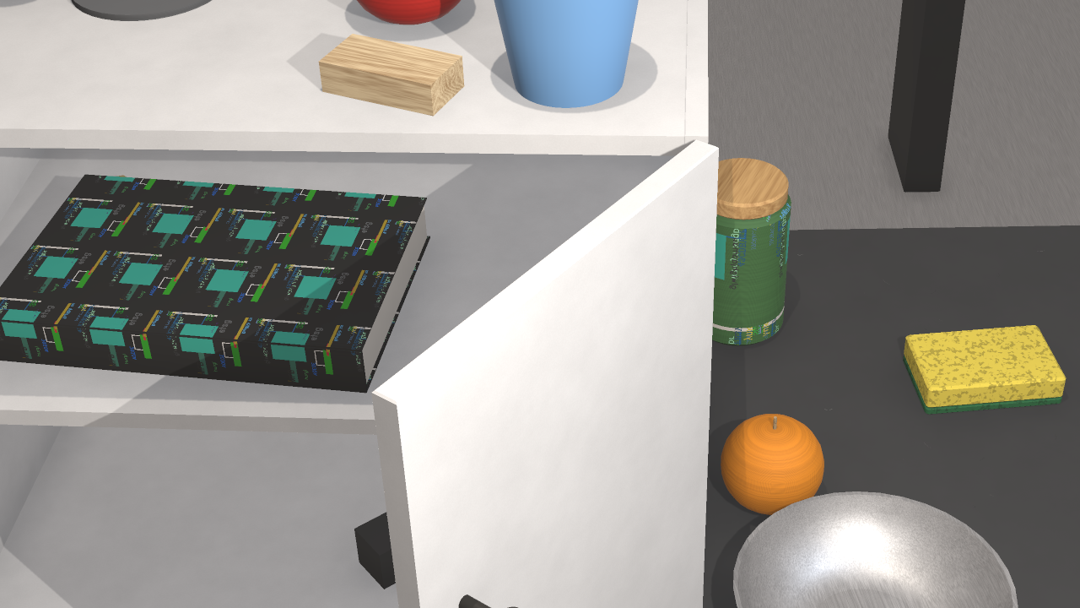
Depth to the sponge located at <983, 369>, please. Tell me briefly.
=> Approximately 125.7 cm.
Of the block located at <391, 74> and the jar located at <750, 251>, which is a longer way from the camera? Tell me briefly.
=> The jar, by depth.
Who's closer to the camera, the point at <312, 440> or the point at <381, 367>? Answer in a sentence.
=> The closer one is the point at <381, 367>.
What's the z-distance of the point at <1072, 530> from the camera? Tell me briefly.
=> Somewhere near 115.0 cm.
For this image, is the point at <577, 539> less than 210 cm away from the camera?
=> yes
